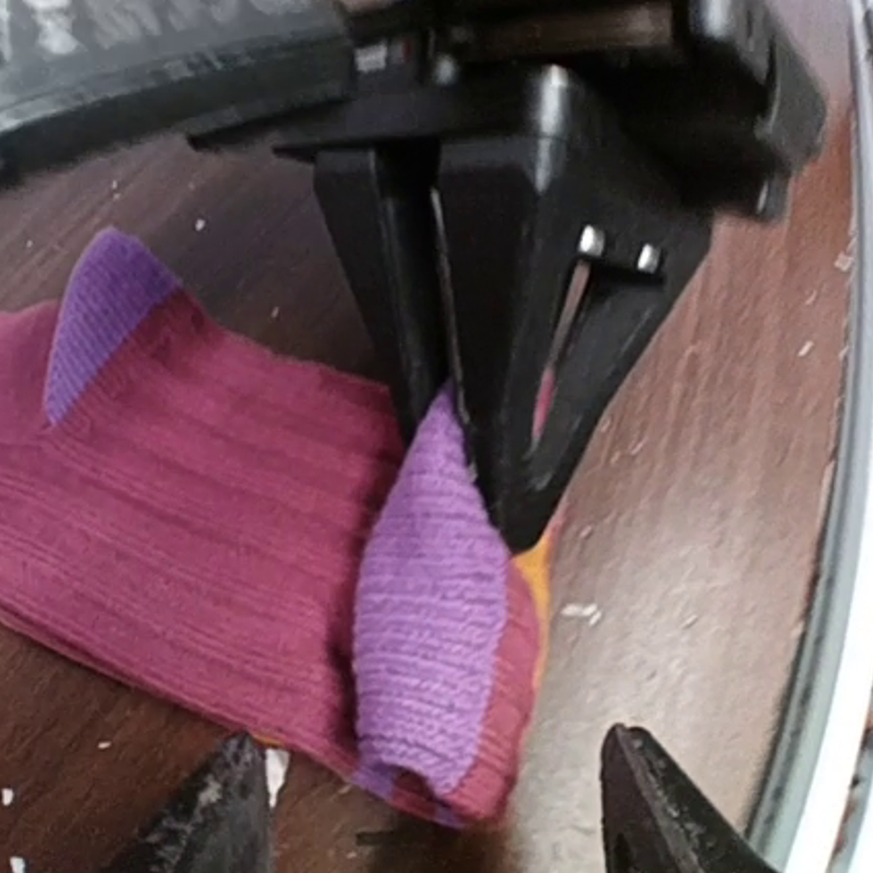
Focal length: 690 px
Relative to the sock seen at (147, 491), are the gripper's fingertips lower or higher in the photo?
lower
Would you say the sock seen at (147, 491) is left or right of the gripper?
left
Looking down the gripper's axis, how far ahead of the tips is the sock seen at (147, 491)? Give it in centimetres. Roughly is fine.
6
